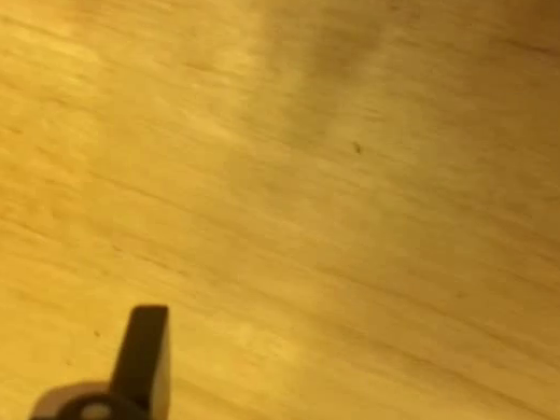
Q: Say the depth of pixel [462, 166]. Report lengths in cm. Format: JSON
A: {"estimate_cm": 23.9}
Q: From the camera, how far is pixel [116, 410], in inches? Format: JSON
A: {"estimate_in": 4.5}
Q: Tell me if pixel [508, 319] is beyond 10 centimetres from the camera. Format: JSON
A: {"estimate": true}
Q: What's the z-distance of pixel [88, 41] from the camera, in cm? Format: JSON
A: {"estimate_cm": 24.7}
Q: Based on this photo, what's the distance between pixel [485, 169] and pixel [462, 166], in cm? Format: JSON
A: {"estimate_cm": 0.7}
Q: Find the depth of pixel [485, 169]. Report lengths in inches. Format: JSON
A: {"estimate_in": 9.4}
